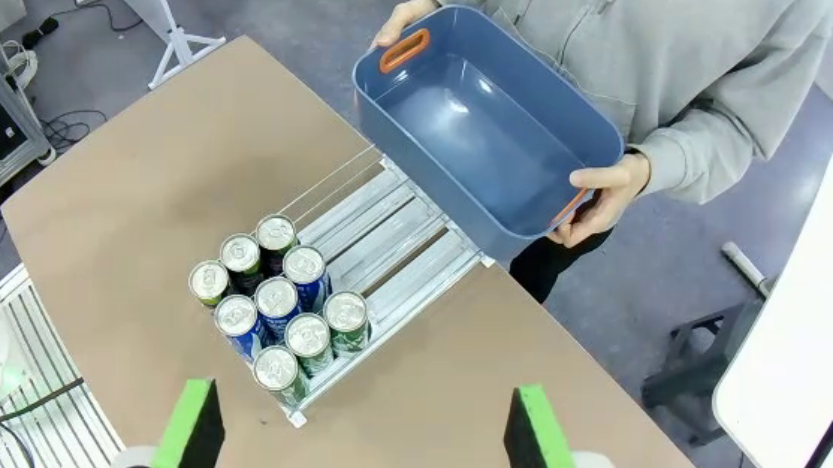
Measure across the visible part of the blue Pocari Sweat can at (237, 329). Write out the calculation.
Real span ≈ 4.8 cm
Endpoints: (227, 339), (257, 312)
Span in pixels = √((257 − 227)² + (339 − 312)²) = 40 px
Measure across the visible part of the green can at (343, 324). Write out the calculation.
Real span ≈ 4.5 cm
Endpoints: (330, 328), (367, 318)
Span in pixels = √((367 − 330)² + (328 − 318)²) = 38 px
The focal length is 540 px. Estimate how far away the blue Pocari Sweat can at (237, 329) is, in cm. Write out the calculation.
Depth = focal length × real span / span in pixels = 540 × 4.8 / 40 = 64.8 cm
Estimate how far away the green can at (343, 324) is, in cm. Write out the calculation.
Depth = focal length × real span / span in pixels = 540 × 4.5 / 38 = 63.9 cm
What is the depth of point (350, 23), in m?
2.22
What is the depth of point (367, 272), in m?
0.79
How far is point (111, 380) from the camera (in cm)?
73.0
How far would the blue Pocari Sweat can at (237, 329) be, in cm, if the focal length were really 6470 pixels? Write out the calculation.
Depth = focal length × real span / span in pixels = 6470 × 4.8 / 40 = 776.4 cm
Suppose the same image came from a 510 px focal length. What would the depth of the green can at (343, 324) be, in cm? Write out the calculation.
Depth = focal length × real span / span in pixels = 510 × 4.5 / 38 = 60.4 cm
